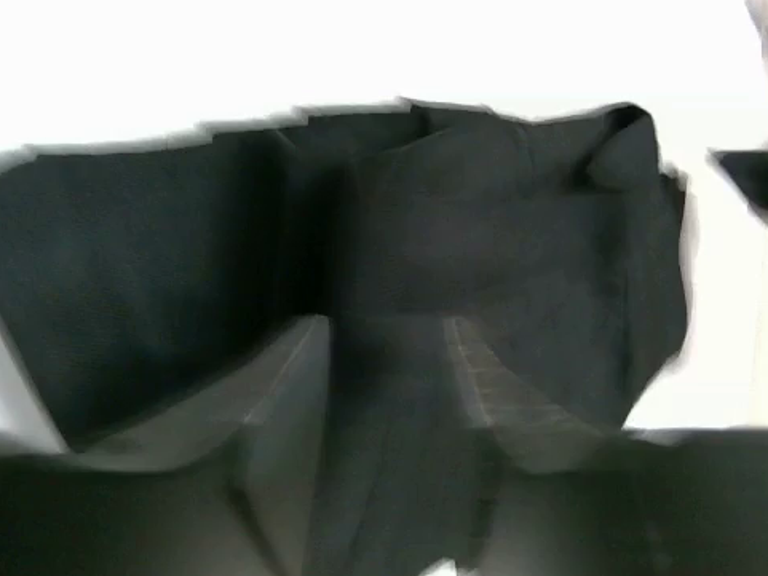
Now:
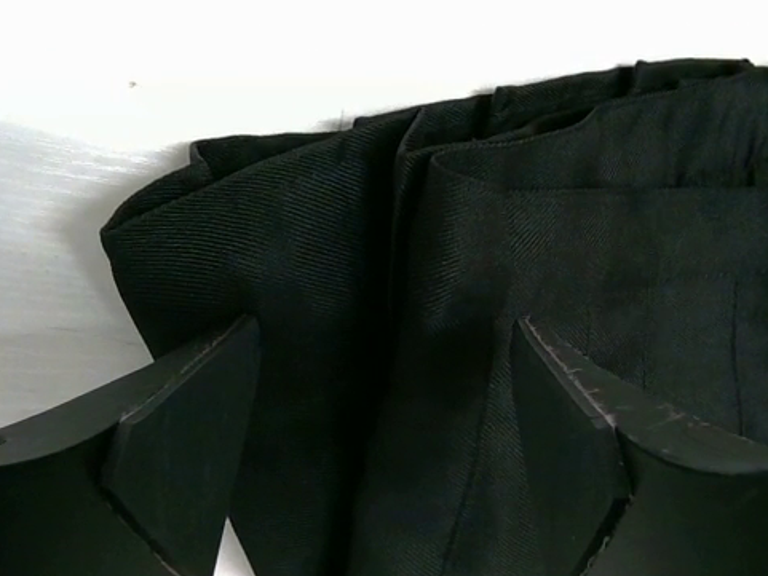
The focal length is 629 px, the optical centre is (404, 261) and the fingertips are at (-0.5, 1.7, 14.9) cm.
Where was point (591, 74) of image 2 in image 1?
[368, 107]
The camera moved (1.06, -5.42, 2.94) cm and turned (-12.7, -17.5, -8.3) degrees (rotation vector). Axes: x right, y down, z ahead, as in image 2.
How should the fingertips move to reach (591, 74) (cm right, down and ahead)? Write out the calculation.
In image 1: (368, 107)
Lens distortion: small
With the camera's turn undone = (368, 107) rotated by (12.7, 17.5, 8.3) degrees = (606, -51)
Disparity in y = -51 − 74 = -125 px
Pixels from centre = -51 − 261 = -312 px
Depth = (focal length × move down − pixels from centre × move ahead) ÷ disparity = (629 × (-5.42) − (-312) × 2.94) ÷ (-125) = (-3409.18 − (-917.28)) ÷ (-125) = -2491.9 ÷ (-125) = 19.9 cm
Right of the camera = (x − centre x) × depth ÷ focal length = (591 − 404) × 19.9 ÷ 629 = 5.9 cm
Down from the camera = (y − centre y) × depth ÷ focal length = (74 − 261) × 19.9 ÷ 629 = -5.9 cm
From the fingertips = (right, down, depth) − fingertips = (5.9, -5.9, 19.9) − (-0.5, 1.7, 14.9) = (6.4, -7.6, 5.0) cm
Between the fingers? no
